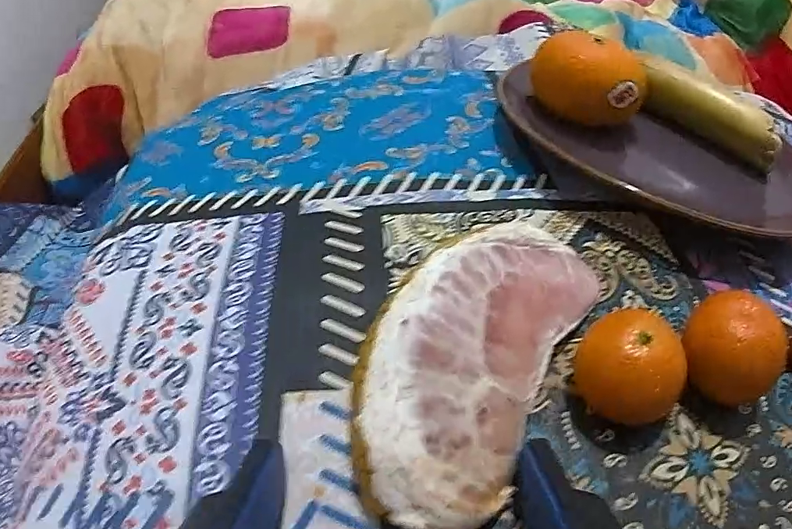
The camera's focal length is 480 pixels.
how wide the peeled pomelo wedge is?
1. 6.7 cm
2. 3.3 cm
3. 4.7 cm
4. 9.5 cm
3. 4.7 cm
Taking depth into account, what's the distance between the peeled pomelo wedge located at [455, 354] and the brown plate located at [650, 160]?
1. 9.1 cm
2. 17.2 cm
2. 17.2 cm
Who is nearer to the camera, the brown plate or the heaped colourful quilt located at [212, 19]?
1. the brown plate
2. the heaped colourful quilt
1. the brown plate
